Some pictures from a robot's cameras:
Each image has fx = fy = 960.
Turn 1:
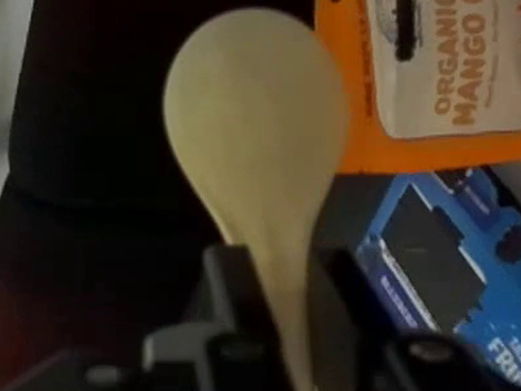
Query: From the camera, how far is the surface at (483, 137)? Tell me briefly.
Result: 45.3 cm from the camera.
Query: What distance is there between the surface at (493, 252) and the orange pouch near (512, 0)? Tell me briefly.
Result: Somewhere around 15.8 cm.
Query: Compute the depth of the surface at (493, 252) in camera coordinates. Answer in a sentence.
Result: The camera is 55.1 cm from the surface at (493, 252).
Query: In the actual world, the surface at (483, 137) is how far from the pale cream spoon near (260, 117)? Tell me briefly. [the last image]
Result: About 28.0 cm apart.
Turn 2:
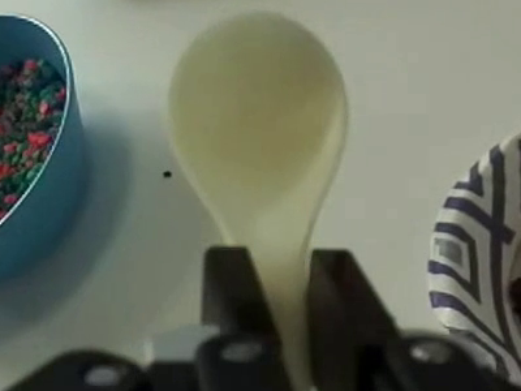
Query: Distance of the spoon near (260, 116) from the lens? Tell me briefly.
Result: Maybe 19.3 cm.
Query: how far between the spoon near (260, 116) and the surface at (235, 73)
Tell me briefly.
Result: Around 1.0 cm.
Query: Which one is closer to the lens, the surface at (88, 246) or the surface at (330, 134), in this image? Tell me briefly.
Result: The surface at (330, 134), by the look of it.
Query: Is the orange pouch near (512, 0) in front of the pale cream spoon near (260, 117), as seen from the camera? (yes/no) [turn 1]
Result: No
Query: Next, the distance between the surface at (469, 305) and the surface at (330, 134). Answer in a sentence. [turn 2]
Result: It's about 20.9 cm.
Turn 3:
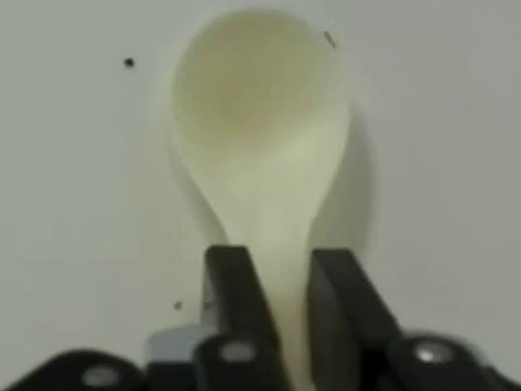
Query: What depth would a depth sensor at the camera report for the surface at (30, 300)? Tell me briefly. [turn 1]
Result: Approximately 148.6 cm.
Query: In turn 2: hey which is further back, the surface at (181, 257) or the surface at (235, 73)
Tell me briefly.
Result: The surface at (181, 257), I'd say.
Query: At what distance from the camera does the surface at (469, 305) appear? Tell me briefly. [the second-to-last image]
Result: Depth: 38.2 cm.
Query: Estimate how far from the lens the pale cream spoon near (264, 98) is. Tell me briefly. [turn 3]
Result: Estimated at 19.4 cm.
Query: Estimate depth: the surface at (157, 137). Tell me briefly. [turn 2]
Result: Looks like 53.4 cm.
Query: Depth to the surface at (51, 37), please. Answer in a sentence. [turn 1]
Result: The camera is 115.7 cm from the surface at (51, 37).
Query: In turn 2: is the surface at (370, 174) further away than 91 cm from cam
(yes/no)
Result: No
